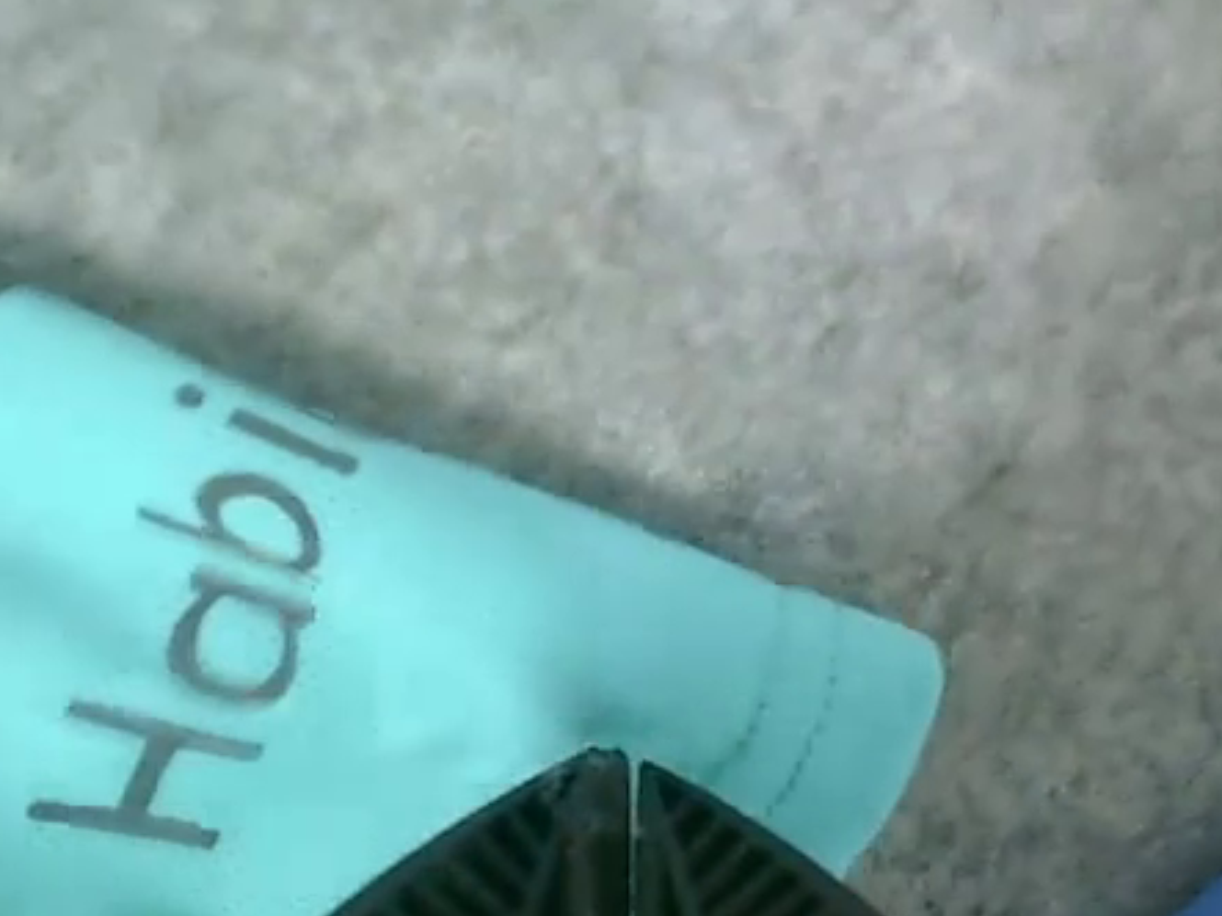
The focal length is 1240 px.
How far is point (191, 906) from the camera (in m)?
0.130
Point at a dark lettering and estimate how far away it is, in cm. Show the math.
Location: (291, 613)
Endpoints: (178, 623), (296, 660)
Size in pixels = √((296 - 178)² + (660 - 623)²) = 124 px
Actual size ≈ 1.2 cm
Distance = focal length × actual size / size in pixels = 1240 × 1.2 / 124 = 12.0 cm
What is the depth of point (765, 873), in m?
0.111
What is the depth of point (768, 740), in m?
0.136
